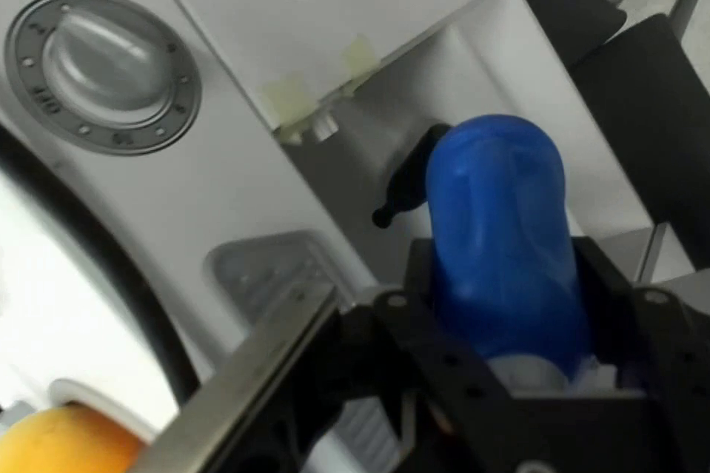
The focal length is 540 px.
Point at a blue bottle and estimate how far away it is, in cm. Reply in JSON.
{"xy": [507, 292], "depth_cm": 13.3}
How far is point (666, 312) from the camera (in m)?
0.119
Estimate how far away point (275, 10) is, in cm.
23.5
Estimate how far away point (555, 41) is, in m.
0.493
